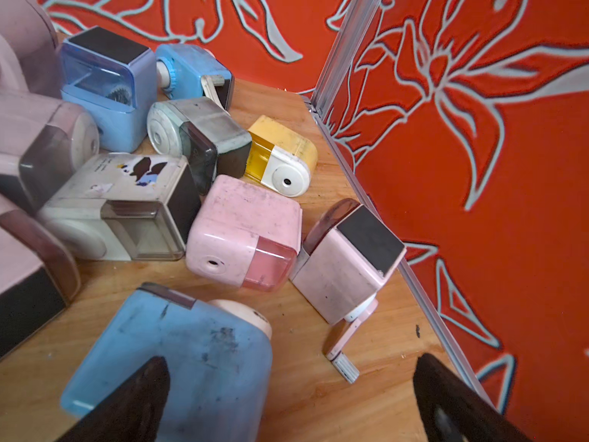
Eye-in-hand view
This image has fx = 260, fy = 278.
need width of the pink pencil sharpener at pixel column 243, row 245
(Unit: cm) Leave out the unit.
Answer:
7.5
For the log: distance between the scuffed blue sharpener at pixel column 190, row 62 and the blue pencil sharpener at pixel column 108, row 65 (cm)? Leave out the unit.
Answer:
10.8
